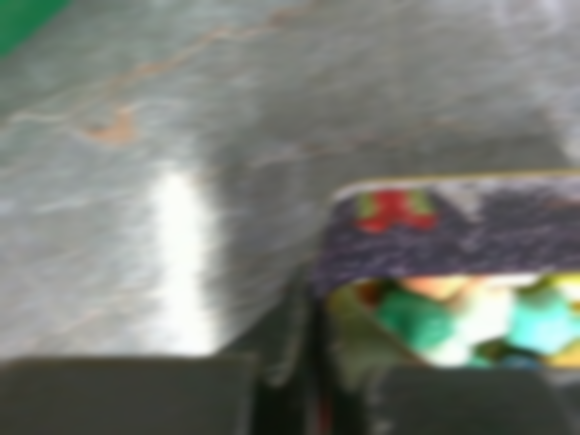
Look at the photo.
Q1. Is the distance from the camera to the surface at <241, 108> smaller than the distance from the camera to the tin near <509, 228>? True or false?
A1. False.

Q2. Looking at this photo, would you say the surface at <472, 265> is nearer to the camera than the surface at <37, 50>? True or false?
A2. True.

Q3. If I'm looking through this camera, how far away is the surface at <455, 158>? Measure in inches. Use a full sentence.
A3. The scene depth at the surface at <455, 158> is 7.2 inches.

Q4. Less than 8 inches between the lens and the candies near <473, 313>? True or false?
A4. True.

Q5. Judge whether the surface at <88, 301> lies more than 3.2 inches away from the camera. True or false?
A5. True.

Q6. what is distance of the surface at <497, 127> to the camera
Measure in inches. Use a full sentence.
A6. The camera sees the surface at <497, 127> at a depth of 7.1 inches.

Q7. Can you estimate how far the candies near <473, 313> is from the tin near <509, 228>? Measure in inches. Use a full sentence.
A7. The distance of the tin near <509, 228> from the candies near <473, 313> is about 2.0 inches.

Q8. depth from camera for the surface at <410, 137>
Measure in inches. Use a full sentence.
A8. The estimated depth of the surface at <410, 137> from the camera is 7.1 inches.

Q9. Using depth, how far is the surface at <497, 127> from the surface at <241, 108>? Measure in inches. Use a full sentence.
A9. The surface at <497, 127> and the surface at <241, 108> are 4.0 inches apart.

